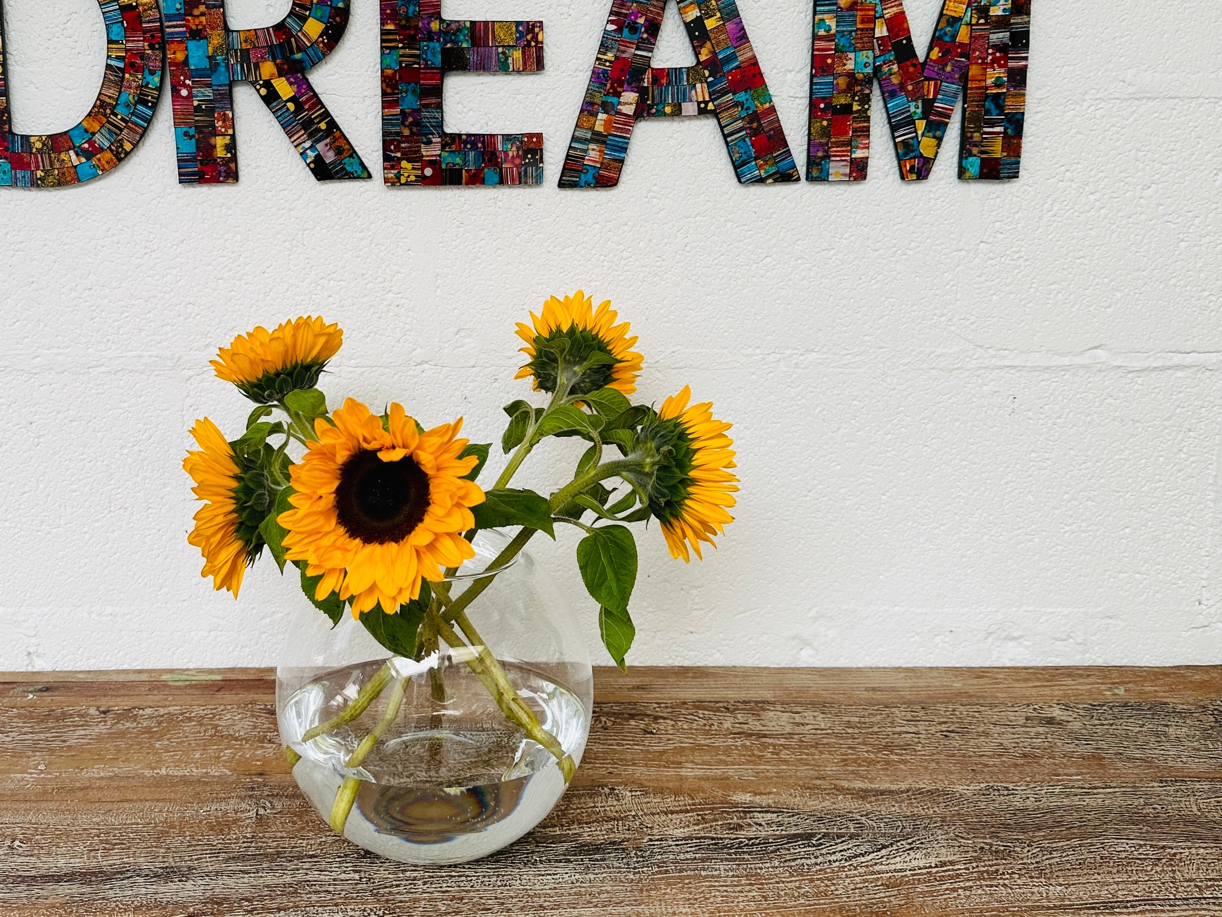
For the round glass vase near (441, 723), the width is 0.191 metres.
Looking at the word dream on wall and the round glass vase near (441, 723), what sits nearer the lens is the round glass vase.
